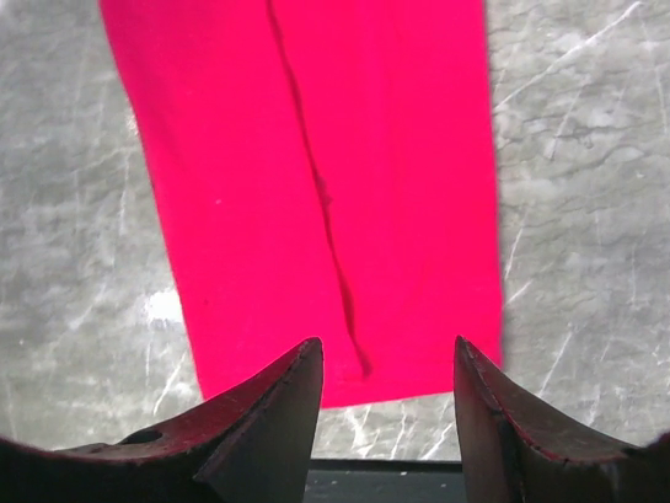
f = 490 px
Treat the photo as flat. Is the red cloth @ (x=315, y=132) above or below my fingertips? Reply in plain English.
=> The red cloth @ (x=315, y=132) appears above the fingertips in the photo.
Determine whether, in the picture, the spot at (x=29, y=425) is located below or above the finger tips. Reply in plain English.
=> The spot at (x=29, y=425) appears below the finger tips in the picture.
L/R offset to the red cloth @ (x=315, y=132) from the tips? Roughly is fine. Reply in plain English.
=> My estimate is 0.05 m left.
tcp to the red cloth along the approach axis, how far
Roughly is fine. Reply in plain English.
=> Close to 0.16 m.
